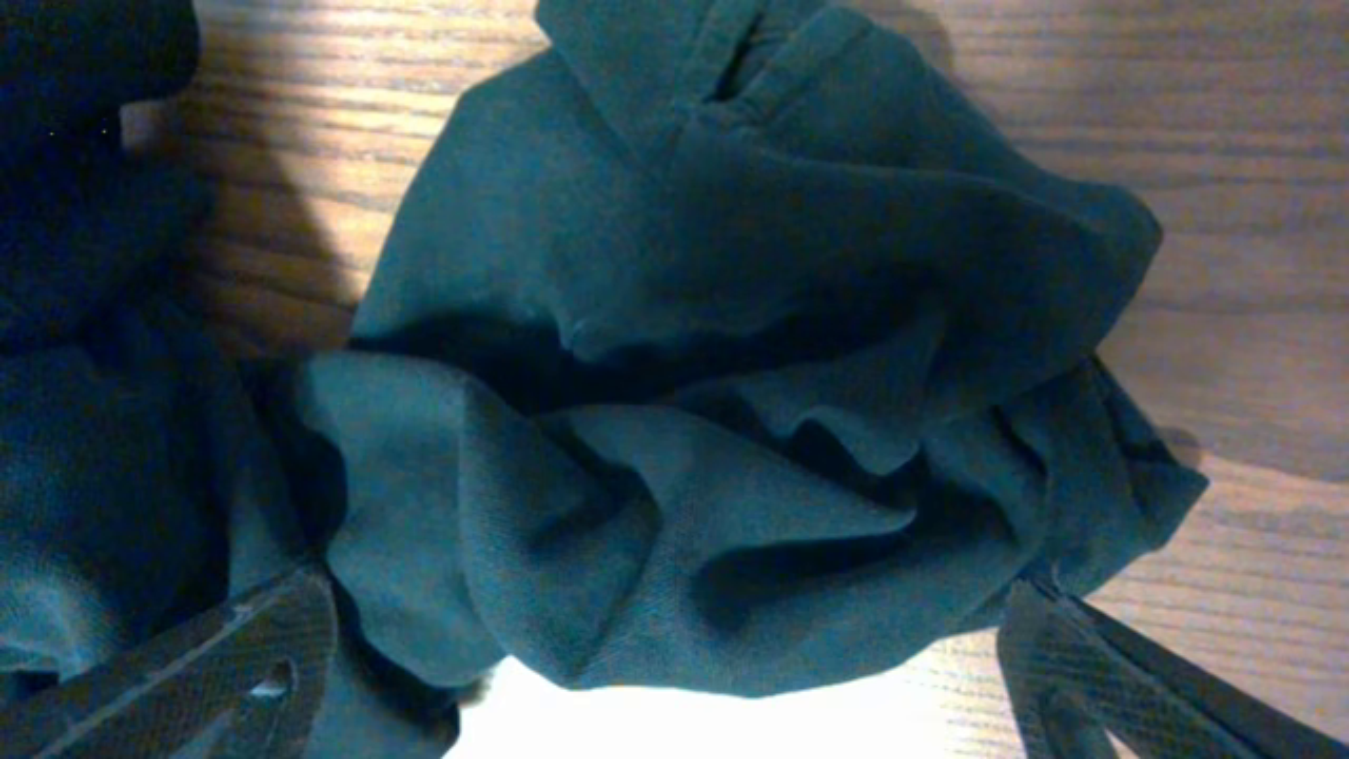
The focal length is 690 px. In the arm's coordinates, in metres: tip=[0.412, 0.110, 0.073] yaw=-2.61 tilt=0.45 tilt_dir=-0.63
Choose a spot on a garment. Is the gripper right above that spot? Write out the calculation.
Garment: at (709, 424)
Going straight down, the gripper lands at: (702, 558)
Offset right in the picture ≈ -0.001 m
Offset up in the picture ≈ 0.025 m
Picture right, in the arm's axes = (cos(yaw), sin(yaw)) = (cos(-2.61), sin(-2.61)) = (-0.862, -0.507)
Picture up, in the arm's axes = (-sin(yaw), cos(yaw)) = (0.507, -0.862)
Move = offset right · picture right + offset up · picture up = -0.001 · (-0.862, -0.507) + 0.025 · (0.507, -0.862) = (0.014, -0.021) m
Goal = tip + move = (0.412, 0.110) + (0.014, -0.021) = (0.426, 0.089) m
Distance to move = √(0.014² + (-0.021)²) = 0.025 m
Lined up (within 0.02 m)? 0.025 ≥ 0.02, so no
